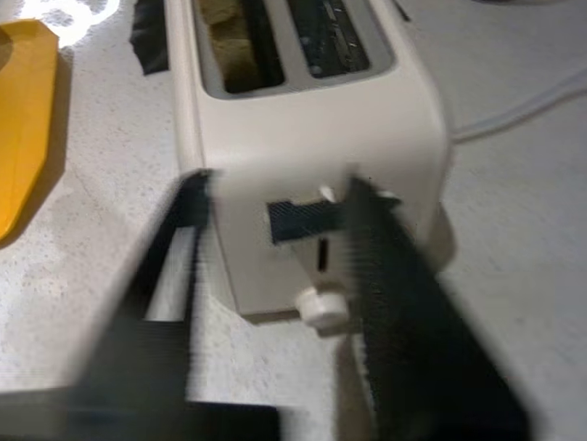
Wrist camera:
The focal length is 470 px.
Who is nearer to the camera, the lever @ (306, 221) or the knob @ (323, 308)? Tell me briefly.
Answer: Looks like the lever.
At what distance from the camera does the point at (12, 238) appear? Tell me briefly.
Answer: 0.363 meters.
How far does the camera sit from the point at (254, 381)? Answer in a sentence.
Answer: The depth is 0.311 meters.
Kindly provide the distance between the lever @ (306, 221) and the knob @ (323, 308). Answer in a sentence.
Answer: I'd say 0.097 meters.
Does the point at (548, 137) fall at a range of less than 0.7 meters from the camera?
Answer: Yep
